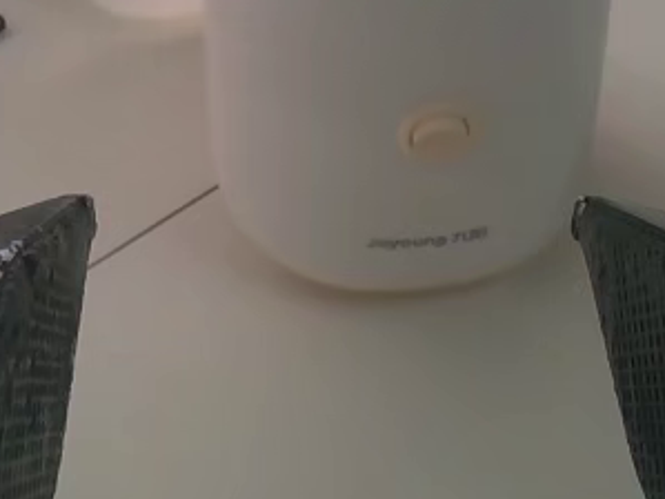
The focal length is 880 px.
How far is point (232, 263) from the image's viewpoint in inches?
12.48

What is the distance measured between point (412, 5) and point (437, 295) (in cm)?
11.5

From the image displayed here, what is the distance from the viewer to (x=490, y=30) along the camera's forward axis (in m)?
0.23

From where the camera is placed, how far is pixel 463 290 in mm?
304

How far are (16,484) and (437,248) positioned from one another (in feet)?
0.71

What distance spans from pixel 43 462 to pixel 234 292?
0.23 metres

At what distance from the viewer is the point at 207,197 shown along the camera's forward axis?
33.6cm

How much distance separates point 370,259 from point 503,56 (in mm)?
82

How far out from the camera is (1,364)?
0.224ft

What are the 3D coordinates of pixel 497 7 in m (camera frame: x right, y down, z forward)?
(0.042, -0.062, 0.223)

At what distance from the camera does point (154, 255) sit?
0.32 m

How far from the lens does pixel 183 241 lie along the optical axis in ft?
1.06

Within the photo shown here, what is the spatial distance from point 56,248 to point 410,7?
0.506ft

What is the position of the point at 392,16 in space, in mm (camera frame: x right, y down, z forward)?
(15, -60, 223)

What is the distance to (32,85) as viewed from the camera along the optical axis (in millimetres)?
383

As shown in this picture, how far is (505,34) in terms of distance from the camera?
0.23 meters

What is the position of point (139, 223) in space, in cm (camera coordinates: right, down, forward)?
(-7.5, -1.0, 33.1)
